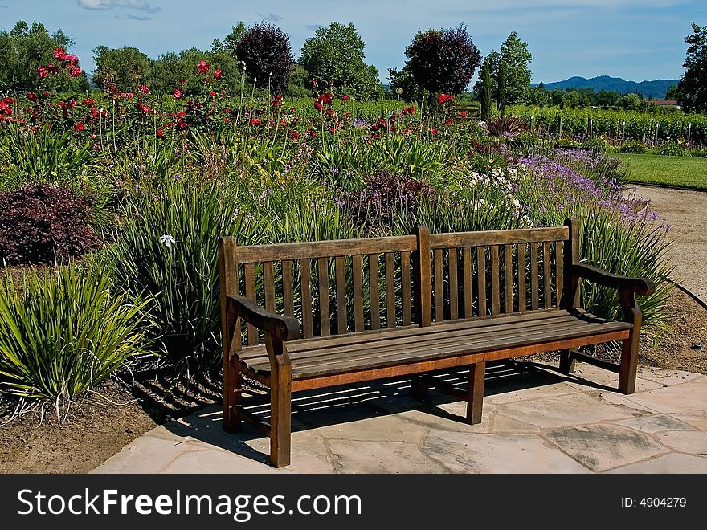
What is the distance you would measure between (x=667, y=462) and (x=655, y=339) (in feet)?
7.18

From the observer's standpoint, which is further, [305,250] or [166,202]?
[166,202]

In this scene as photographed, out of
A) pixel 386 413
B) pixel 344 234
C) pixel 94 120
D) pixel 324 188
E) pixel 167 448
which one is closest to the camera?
pixel 167 448

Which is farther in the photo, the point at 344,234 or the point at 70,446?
the point at 344,234

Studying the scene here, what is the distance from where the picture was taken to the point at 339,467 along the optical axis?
362 cm

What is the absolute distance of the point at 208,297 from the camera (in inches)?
181

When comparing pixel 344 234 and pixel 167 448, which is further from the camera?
pixel 344 234

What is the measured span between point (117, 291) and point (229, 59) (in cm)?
5908

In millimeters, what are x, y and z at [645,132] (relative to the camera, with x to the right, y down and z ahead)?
(11667, -5312, 32656)

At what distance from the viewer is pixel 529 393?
15.8 ft

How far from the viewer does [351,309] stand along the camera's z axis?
497 cm

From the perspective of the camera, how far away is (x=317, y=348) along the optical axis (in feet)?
13.7

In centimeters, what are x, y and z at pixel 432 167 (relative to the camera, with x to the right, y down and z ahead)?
(89, -110, 919)

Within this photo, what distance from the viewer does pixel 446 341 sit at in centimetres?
435

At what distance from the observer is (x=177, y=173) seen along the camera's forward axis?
7082 mm

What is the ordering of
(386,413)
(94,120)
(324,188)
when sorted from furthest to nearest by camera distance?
(94,120) → (324,188) → (386,413)

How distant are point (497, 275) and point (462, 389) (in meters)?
0.73

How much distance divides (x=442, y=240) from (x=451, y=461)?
4.56 feet

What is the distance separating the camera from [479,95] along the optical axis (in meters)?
38.9

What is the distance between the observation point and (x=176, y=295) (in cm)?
468

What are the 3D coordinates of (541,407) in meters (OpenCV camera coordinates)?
(1.04, 0.79, 4.55)

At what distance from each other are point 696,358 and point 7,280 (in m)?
4.52
